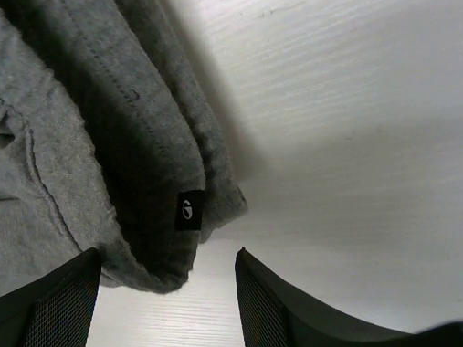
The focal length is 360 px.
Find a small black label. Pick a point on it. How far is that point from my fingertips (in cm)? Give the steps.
Where the fingertips would meet: pixel (168, 248), depth ≈ 14.9 cm
Small black label: pixel (190, 210), depth ≈ 16.2 cm
Forward = object depth - fingertip depth = 16.2 - 14.9 = 1.3 cm
Right of the fingertips ≈ 0.9 cm
Down from the fingertips ≈ -1.6 cm
Total distance = √(forward² + right² + down²) = √(1.3² + 0.9² + (-1.6)²) = 2.2 cm
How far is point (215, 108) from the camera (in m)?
0.16
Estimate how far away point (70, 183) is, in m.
0.16
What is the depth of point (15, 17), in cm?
15.4
